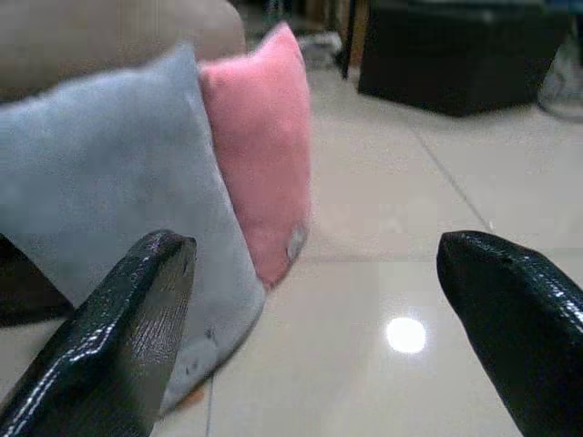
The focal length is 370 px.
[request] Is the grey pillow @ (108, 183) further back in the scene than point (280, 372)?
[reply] No.
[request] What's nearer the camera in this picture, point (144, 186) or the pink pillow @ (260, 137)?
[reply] Point (144, 186).
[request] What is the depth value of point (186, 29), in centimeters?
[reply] ~52.3 centimeters.
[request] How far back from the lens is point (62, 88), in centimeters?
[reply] ~33.7 centimeters.
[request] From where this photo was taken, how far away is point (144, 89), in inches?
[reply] ~14.3 inches.
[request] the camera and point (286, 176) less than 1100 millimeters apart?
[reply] Yes.
